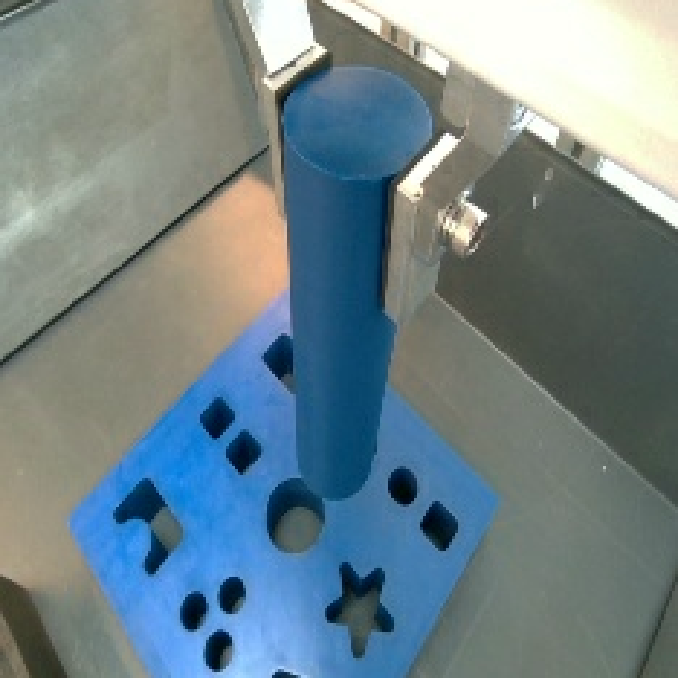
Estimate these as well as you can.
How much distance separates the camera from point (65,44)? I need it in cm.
44.3 cm
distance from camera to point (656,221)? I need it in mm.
311 mm
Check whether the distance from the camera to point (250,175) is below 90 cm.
yes
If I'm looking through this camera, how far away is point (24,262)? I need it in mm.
446 mm
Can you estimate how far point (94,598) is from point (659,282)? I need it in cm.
46.3 cm
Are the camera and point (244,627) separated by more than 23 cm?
yes
